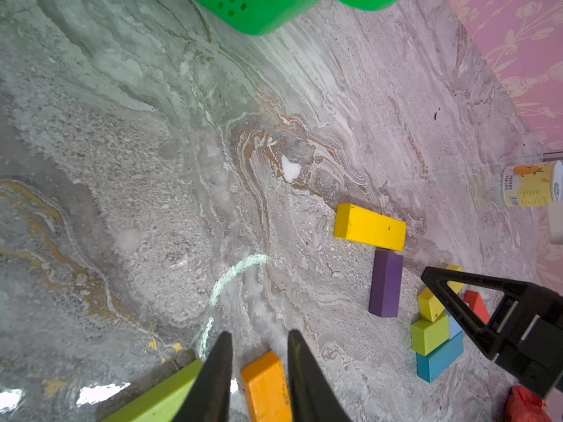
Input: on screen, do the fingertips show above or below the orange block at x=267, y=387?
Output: above
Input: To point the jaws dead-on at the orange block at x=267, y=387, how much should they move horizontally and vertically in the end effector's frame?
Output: right 1 cm; down 9 cm
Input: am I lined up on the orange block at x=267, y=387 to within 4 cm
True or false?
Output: false
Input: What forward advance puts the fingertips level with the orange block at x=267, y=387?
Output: 3 cm
